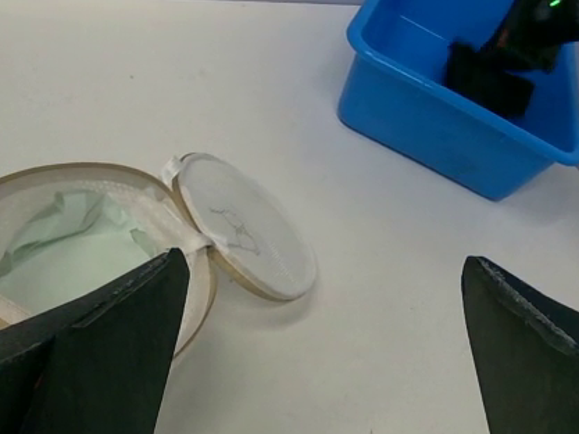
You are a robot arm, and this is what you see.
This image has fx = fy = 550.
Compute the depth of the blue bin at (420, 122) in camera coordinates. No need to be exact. 62 cm
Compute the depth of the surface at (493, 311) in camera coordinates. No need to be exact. 12 cm
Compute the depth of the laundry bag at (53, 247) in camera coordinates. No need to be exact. 39 cm
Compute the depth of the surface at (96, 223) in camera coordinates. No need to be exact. 40 cm
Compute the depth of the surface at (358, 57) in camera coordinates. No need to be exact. 60 cm
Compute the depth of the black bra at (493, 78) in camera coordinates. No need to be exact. 66 cm
